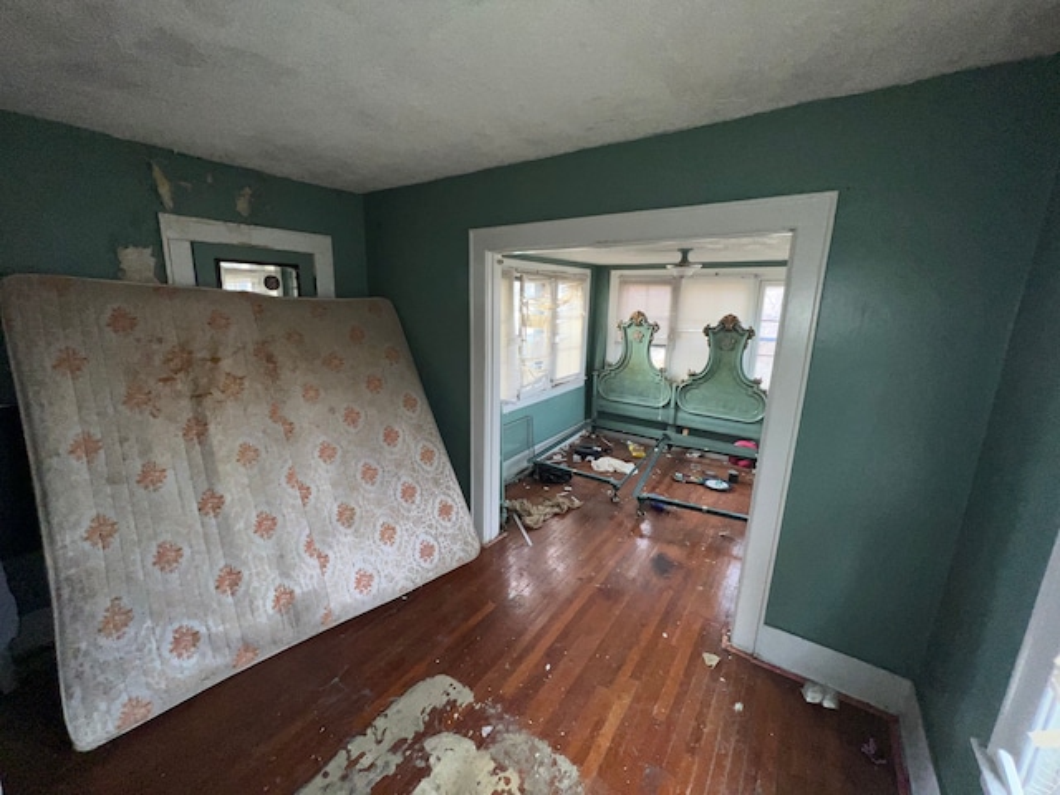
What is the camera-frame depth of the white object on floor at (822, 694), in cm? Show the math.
Edge pixels: (801, 689), (839, 700)
Real size across the view ≈ 15.9 cm
Size in pixels = sqrt((839 - 801)^2 + (700 - 689)^2) = 40 px
Focal length ≈ 420 px
Depth = focal length * real size / size in pixels = 420 * 15.9 / 40 = 166.9 cm
